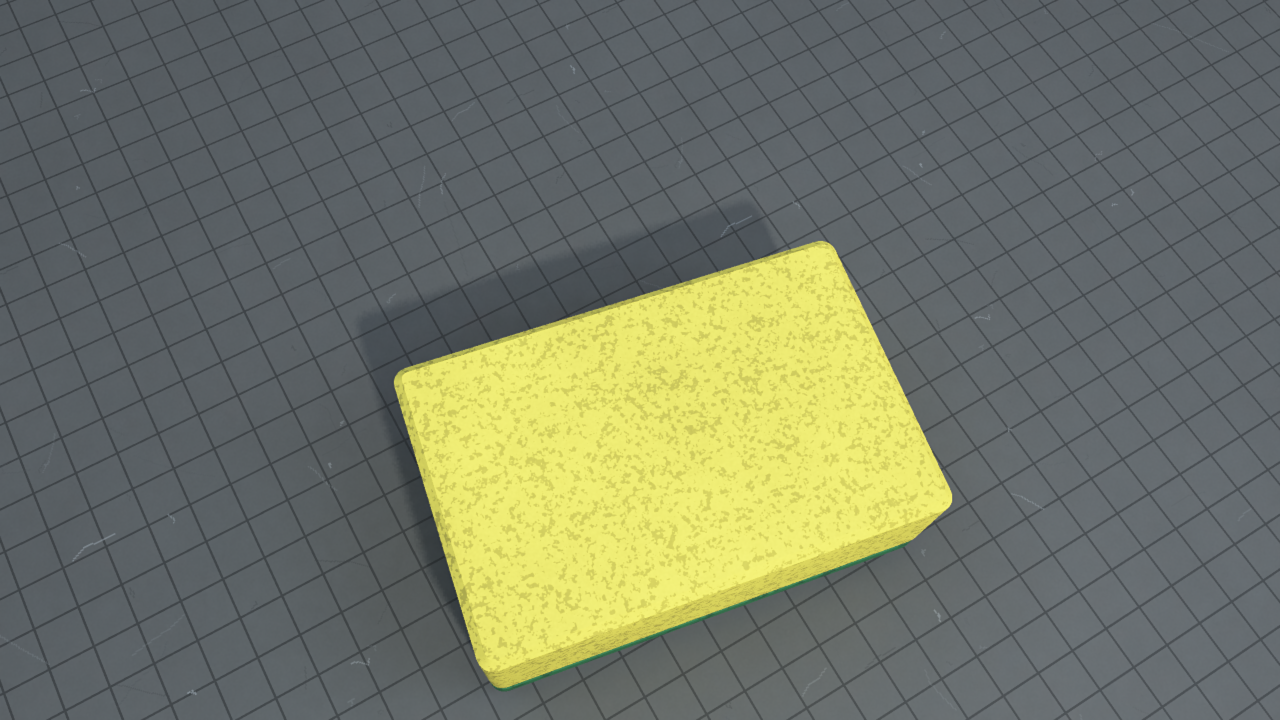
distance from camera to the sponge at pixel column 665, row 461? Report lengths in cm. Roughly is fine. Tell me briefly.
24 centimetres, roughly.

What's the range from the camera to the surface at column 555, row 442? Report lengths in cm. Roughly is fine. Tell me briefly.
Somewhere near 24 centimetres.

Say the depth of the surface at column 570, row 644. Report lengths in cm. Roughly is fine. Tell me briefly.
23 centimetres.

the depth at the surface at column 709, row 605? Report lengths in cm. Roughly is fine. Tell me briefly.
Somewhere near 25 centimetres.

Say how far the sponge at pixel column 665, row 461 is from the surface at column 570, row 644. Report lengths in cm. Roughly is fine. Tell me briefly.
Roughly 4 centimetres in a straight line.

